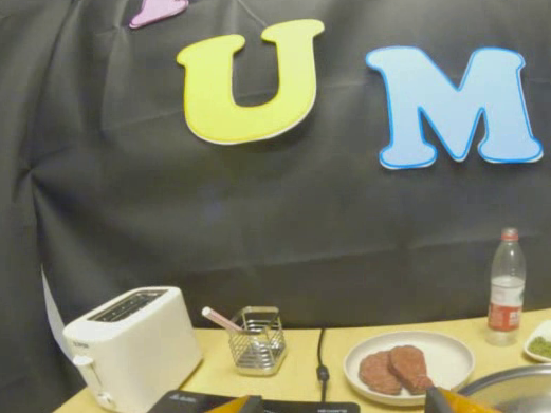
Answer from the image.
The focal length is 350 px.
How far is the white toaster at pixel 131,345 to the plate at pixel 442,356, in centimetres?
Roughly 50.6 centimetres in a straight line.
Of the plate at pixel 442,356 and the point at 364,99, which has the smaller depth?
the plate at pixel 442,356
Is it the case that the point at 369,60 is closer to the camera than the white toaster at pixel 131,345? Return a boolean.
False
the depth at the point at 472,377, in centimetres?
Approximately 39.0 centimetres.
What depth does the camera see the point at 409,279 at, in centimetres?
I'd estimate 65.6 centimetres.
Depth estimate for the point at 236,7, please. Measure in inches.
Roughly 29.1 inches.
